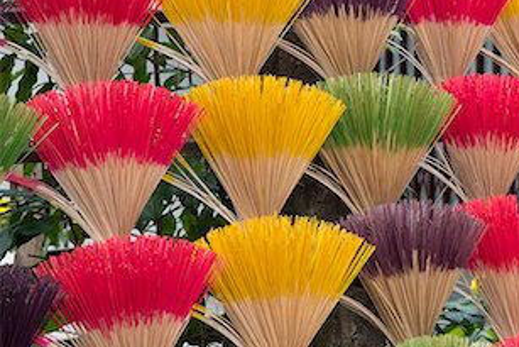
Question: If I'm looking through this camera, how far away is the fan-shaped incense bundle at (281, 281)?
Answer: approximately 3.84 meters

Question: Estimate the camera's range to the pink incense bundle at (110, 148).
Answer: approximately 3.83 meters

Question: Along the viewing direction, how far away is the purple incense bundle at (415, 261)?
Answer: approximately 3.96 meters

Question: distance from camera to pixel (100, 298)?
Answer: approximately 3.69 meters

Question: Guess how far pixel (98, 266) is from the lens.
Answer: approximately 3.69 meters

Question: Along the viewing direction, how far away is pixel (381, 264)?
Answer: approximately 3.96 meters

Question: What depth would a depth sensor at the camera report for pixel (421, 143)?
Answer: approximately 4.11 meters

